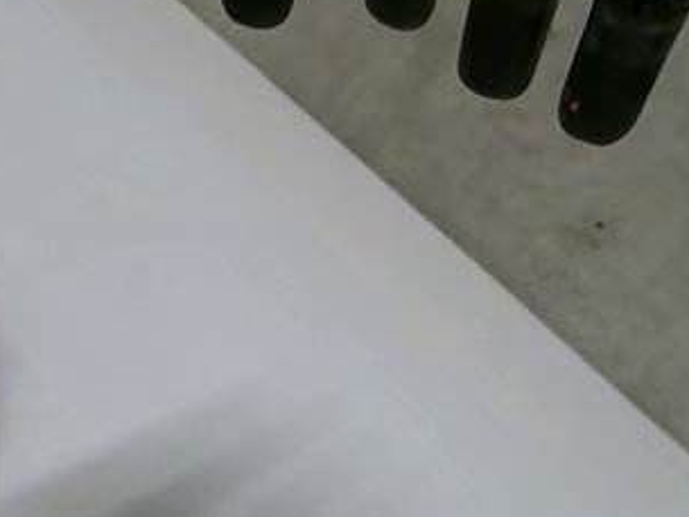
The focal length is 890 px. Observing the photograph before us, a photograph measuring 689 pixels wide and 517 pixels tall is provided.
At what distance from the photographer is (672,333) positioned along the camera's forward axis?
24.76 inches

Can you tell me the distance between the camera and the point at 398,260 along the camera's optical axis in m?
0.593

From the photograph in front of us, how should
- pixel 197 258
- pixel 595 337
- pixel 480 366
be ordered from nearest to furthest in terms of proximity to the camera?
1. pixel 197 258
2. pixel 480 366
3. pixel 595 337

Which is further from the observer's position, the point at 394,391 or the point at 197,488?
the point at 394,391

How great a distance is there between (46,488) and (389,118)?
1.579ft

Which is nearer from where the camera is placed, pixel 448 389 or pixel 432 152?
pixel 448 389

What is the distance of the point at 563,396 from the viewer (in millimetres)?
577

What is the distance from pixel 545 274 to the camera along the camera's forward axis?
0.662m

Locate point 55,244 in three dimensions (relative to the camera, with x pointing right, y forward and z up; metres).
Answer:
(-0.127, 0.380, 0.006)

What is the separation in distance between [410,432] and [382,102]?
338 mm

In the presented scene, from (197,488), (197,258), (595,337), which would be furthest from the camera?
(595,337)

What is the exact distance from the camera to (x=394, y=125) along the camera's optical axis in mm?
701

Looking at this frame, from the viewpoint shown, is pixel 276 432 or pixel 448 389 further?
pixel 448 389

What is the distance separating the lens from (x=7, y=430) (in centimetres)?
28.5

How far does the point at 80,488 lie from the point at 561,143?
457 mm

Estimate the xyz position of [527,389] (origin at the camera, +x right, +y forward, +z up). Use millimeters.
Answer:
(109, 552, -80)

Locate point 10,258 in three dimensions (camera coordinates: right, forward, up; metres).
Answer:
(-0.138, 0.355, 0.000)

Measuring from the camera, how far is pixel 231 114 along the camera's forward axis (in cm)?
62.5

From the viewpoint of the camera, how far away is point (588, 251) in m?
0.647

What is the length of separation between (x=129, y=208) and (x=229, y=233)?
6.1 centimetres

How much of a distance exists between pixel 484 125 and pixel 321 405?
0.328 m

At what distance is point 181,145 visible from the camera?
1.758 ft

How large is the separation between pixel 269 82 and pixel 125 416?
0.464m
